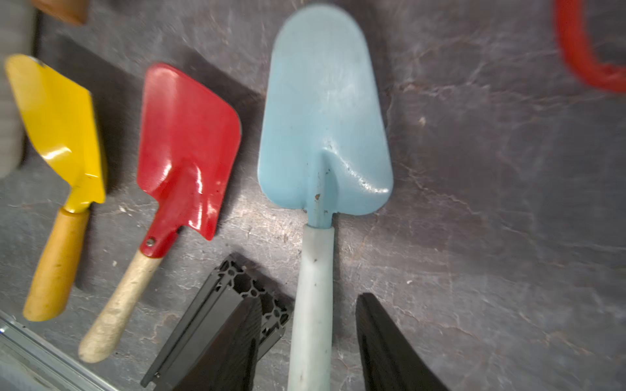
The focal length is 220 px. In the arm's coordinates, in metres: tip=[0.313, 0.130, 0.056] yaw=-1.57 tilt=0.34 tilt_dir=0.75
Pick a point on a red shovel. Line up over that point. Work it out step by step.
Red shovel: at (190, 124)
Going straight down, the gripper lands at: (321, 275)
Error right in the picture ≈ -0.082 m
Error up in the picture ≈ 0.077 m
Picture right, in the arm's axes = (cos(yaw), sin(yaw)) = (cos(-1.57), sin(-1.57)) = (0.001, -1.000)
Picture up, in the arm's axes = (-sin(yaw), cos(yaw)) = (1.000, 0.001)
Move = error right · picture right + error up · picture up = -0.082 · (0.001, -1.000) + 0.077 · (1.000, 0.001) = (0.077, 0.082) m
Goal = tip + move = (0.313, 0.130) + (0.077, 0.082) = (0.390, 0.212) m
Length of the move = √(0.077² + 0.082²) = 0.112 m
Lined up to begin with (within 0.02 m)? 0.112 ≥ 0.02, so no
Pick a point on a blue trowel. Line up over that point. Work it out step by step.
Blue trowel: at (324, 162)
Going straight down, the gripper lands at: (321, 275)
Error right in the picture ≈ -0.001 m
Error up in the picture ≈ 0.058 m
Picture right, in the arm's axes = (cos(yaw), sin(yaw)) = (cos(-1.57), sin(-1.57)) = (0.001, -1.000)
Picture up, in the arm's axes = (-sin(yaw), cos(yaw)) = (1.000, 0.001)
Move = error right · picture right + error up · picture up = -0.001 · (0.001, -1.000) + 0.058 · (1.000, 0.001) = (0.058, 0.001) m
Goal = tip + move = (0.313, 0.130) + (0.058, 0.001) = (0.371, 0.131) m
Length of the move = √(0.058² + 0.001²) = 0.058 m
Lined up to begin with (within 0.02 m)? 0.058 ≥ 0.02, so no
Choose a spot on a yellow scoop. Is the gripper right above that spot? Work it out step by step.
Yellow scoop: at (55, 105)
Going straight down, the gripper lands at: (321, 275)
Error right in the picture ≈ -0.186 m
Error up in the picture ≈ 0.089 m
Picture right, in the arm's axes = (cos(yaw), sin(yaw)) = (cos(-1.57), sin(-1.57)) = (0.001, -1.000)
Picture up, in the arm's axes = (-sin(yaw), cos(yaw)) = (1.000, 0.001)
Move = error right · picture right + error up · picture up = -0.186 · (0.001, -1.000) + 0.089 · (1.000, 0.001) = (0.089, 0.186) m
Goal = tip + move = (0.313, 0.130) + (0.089, 0.186) = (0.402, 0.316) m
Length of the move = √(0.089² + 0.186²) = 0.206 m
Lined up (within 0.02 m)? 0.206 ≥ 0.02, so no
